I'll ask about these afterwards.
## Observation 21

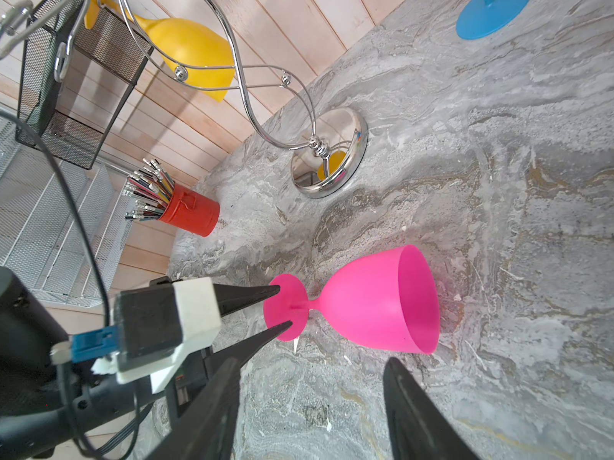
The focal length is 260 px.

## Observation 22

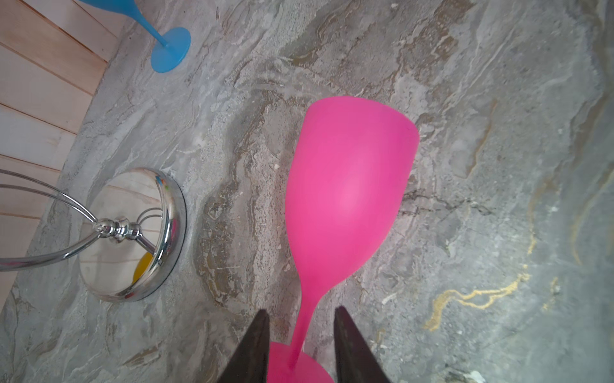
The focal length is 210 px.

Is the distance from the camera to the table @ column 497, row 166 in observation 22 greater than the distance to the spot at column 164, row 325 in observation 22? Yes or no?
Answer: no
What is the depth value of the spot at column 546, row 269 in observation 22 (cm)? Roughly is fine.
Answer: 14 centimetres
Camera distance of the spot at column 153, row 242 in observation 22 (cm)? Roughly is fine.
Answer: 23 centimetres
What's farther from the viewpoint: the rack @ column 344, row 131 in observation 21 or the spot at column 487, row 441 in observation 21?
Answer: the rack @ column 344, row 131 in observation 21
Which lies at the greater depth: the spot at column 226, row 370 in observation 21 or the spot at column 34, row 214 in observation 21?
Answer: the spot at column 34, row 214 in observation 21
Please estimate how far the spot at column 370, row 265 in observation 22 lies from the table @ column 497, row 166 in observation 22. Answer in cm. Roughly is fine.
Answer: 12 centimetres
